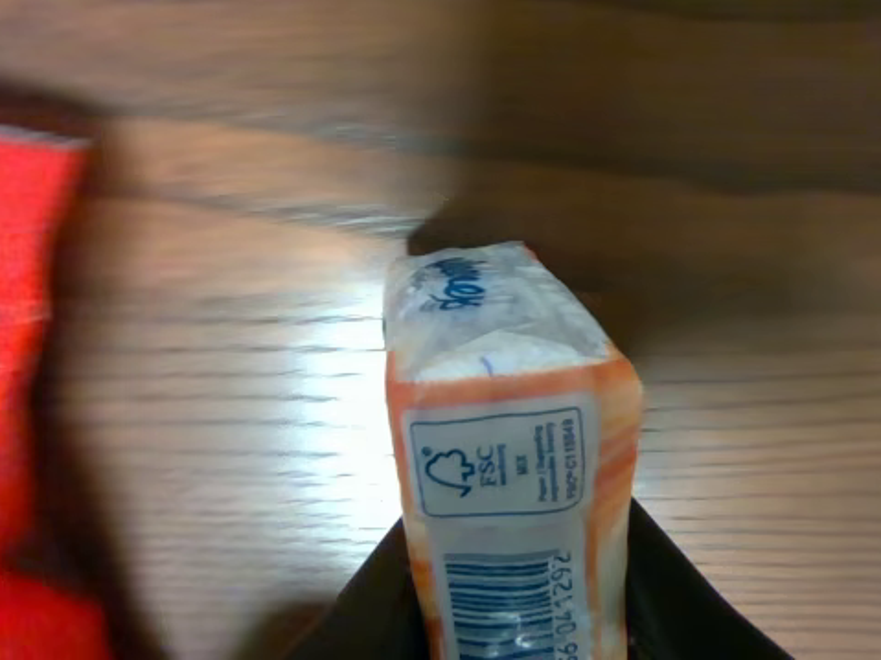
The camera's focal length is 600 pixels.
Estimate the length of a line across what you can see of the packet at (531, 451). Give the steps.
True span ≈ 2.7 cm
Edge pixels: (394, 451), (635, 451)
Span in pixels = 635 − 394 = 241 px
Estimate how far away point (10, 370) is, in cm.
9.1
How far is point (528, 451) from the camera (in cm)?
6.2
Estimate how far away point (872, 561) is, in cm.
12.4
